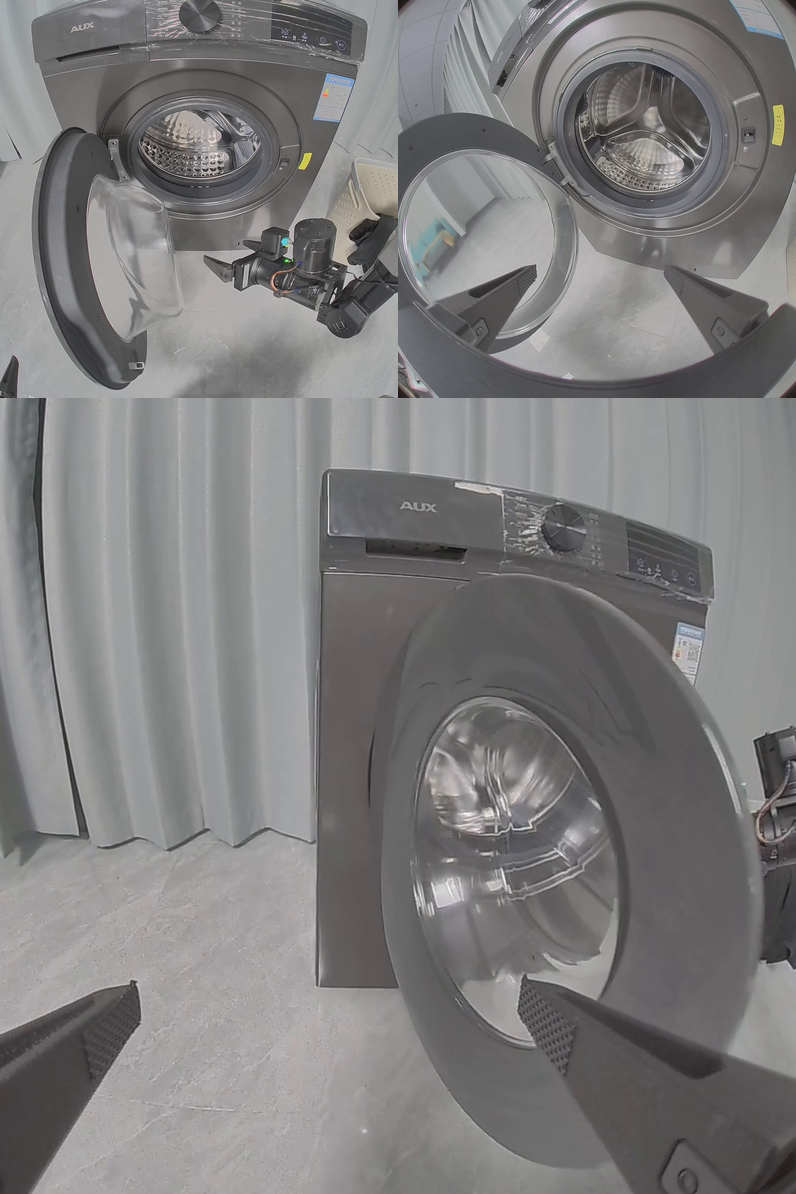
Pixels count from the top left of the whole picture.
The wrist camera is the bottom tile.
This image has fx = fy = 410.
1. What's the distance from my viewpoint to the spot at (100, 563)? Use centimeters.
I'd say 73.9 cm.
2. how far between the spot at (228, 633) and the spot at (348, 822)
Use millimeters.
roughly 633 mm
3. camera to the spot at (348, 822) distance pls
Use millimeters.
570 mm, roughly.
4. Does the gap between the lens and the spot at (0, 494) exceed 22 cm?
Yes
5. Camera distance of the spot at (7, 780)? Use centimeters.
I'd estimate 83.9 cm.
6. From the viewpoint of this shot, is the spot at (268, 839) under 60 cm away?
No
